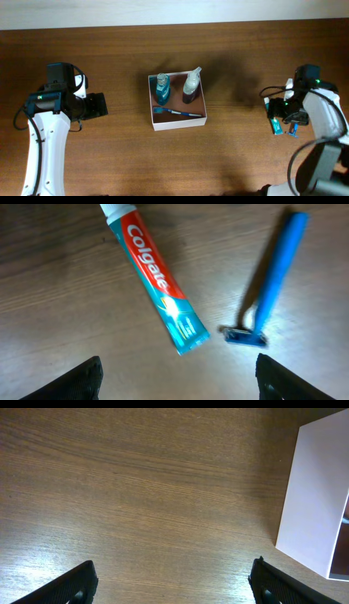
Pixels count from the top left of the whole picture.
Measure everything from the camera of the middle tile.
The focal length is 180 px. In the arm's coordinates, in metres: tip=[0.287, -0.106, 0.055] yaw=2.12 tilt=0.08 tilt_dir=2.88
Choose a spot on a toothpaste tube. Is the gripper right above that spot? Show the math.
Toothpaste tube: at (155, 277)
Spot straight below the gripper: (169, 320)
Gap right in the picture ≈ -0.009 m
Gap up in the picture ≈ 0.036 m
Picture right, in the arm's axes = (cos(yaw), sin(yaw)) = (cos(2.12), sin(2.12)) = (-0.522, 0.853)
Picture up, in the arm's axes = (-sin(yaw), cos(yaw)) = (-0.853, -0.522)
Move = gap right × picture right + gap up × picture up = -0.009 × (-0.522, 0.853) + 0.036 × (-0.853, -0.522) = (-0.026, -0.026) m
Goal = tip + move = (0.287, -0.106) + (-0.026, -0.026) = (0.261, -0.132) m
Length of the move = √((-0.026)² + (-0.026)²) = 0.037 m
Lined up (within 0.02 m)? 0.037 ≥ 0.02, so no
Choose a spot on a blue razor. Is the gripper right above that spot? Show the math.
Blue razor: at (270, 280)
Spot straight below the gripper: (169, 320)
Gap right in the picture ≈ 0.081 m
Gap up in the picture ≈ 0.030 m
Picture right, in the arm's axes = (cos(yaw), sin(yaw)) = (cos(2.12), sin(2.12)) = (-0.522, 0.853)
Picture up, in the arm's axes = (-sin(yaw), cos(yaw)) = (-0.853, -0.522)
Move = gap right × picture right + gap up × picture up = 0.081 × (-0.522, 0.853) + 0.030 × (-0.853, -0.522) = (-0.068, 0.053) m
Goal = tip + move = (0.287, -0.106) + (-0.068, 0.053) = (0.219, -0.053) m
Length of the move = √((-0.068)² + 0.053²) = 0.086 m
Lined up (within 0.02 m)? 0.086 ≥ 0.02, so no
